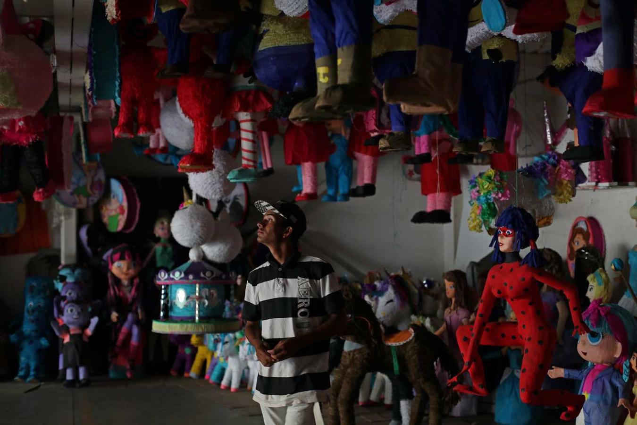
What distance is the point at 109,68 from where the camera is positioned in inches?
185

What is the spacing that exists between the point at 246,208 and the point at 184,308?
2806 millimetres

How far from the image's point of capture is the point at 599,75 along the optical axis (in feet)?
11.2

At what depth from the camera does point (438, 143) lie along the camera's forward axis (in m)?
6.50

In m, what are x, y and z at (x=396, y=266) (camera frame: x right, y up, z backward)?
(0.93, -0.64, -9.22)

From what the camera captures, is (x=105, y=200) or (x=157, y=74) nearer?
(x=157, y=74)

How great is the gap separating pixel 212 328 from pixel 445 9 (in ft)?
12.1

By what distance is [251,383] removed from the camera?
7.20m

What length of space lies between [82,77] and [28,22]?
0.80m

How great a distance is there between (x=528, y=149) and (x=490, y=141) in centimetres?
279

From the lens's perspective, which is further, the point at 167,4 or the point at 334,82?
the point at 167,4

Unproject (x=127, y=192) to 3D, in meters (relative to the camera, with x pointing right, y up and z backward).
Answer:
(-2.05, 0.21, -8.33)

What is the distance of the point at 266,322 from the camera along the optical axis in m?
3.18

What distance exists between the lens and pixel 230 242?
642 centimetres

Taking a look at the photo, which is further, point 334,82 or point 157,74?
point 157,74

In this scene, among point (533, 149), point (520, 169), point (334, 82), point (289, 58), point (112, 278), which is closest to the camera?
point (334, 82)

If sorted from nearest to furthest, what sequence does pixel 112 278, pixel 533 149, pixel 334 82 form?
1. pixel 334 82
2. pixel 533 149
3. pixel 112 278

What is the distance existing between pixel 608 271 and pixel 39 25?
4.31 meters

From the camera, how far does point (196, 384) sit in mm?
7750

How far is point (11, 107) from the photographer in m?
3.98

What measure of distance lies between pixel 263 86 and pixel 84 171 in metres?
3.35

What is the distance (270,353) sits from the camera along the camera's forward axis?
9.98ft

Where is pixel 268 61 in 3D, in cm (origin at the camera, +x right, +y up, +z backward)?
(-25, 74, -380)
